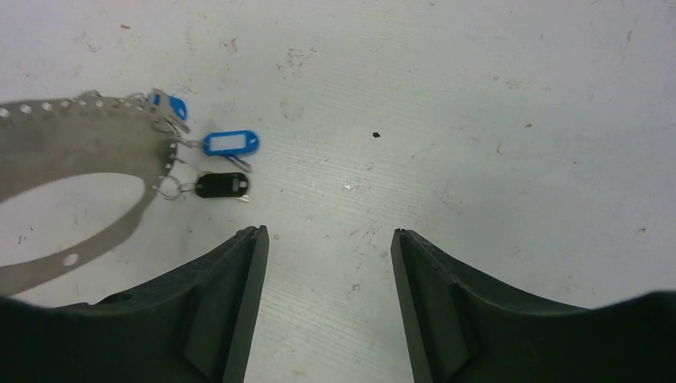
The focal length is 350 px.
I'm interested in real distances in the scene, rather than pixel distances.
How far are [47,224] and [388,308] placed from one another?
33.8 cm

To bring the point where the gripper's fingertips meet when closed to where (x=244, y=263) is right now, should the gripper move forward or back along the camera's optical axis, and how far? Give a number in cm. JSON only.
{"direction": "back", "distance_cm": 3.6}

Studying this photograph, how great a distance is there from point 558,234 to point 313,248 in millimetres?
186

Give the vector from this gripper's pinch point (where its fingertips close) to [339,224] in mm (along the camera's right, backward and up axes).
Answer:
(7, -135, -9)

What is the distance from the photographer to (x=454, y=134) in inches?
10.92

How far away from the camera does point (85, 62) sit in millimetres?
357

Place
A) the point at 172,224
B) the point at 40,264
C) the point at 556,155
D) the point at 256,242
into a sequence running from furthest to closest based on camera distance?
the point at 40,264, the point at 172,224, the point at 556,155, the point at 256,242

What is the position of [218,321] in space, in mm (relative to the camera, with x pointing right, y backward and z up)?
(-30, -89, -34)

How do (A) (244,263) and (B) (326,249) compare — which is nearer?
(A) (244,263)

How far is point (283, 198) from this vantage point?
11.66 inches

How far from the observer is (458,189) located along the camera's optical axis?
271mm

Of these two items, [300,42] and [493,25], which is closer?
[493,25]

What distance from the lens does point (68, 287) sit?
32.3cm

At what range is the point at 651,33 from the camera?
0.858 feet

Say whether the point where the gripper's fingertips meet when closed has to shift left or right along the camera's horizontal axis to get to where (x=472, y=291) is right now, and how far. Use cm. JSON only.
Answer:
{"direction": "right", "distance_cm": 3.3}

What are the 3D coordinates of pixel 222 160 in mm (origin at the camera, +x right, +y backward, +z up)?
(-102, -312, 27)

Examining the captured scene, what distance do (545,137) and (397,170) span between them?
0.379 feet

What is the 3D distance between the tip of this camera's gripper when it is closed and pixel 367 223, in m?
0.13

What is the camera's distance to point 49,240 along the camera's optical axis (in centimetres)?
33.4

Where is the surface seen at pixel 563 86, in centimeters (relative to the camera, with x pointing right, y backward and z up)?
(17.9, -26.7, 8.1)

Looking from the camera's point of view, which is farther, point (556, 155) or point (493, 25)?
point (493, 25)

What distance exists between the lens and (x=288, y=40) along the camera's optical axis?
31.7cm

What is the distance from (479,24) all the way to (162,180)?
312mm

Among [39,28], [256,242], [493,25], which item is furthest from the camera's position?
[39,28]

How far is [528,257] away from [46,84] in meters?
0.49

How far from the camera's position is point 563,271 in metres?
0.25

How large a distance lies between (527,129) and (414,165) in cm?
9.0
